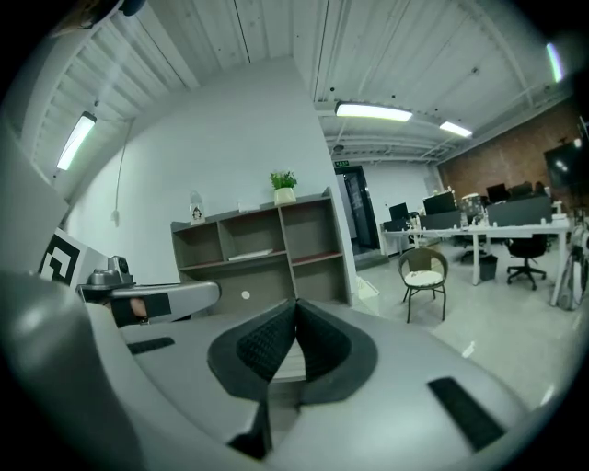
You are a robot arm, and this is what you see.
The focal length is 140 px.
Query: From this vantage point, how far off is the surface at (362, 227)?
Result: Looks like 12 ft.
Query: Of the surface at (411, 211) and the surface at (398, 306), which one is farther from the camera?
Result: That would be the surface at (411, 211).
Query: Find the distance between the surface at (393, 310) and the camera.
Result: I'd say 4 ft.
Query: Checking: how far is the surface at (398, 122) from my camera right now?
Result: That's 6 ft.
